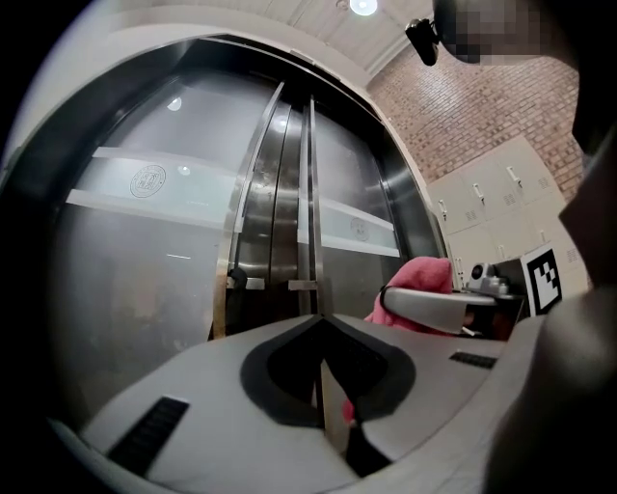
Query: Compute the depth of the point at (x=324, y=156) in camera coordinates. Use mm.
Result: 740
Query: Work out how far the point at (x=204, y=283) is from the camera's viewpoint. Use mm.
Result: 309
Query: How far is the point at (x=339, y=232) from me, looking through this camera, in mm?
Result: 625
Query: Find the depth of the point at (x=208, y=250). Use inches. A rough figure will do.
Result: 13
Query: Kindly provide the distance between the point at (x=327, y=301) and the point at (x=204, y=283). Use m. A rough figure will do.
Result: 0.39
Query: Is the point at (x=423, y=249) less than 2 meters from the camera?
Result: Yes
